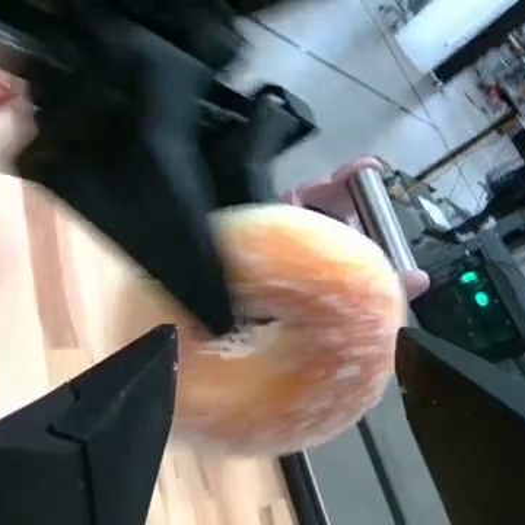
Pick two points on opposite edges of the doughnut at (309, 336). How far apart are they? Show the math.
Actual span ≈ 7.5 cm
Opposite edges: (266, 453), (323, 215)
Span in pixels = √((323 - 266)² + (453 - 215)²) = 245 px
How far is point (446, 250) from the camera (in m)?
3.263
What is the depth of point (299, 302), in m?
0.128
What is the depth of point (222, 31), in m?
0.159
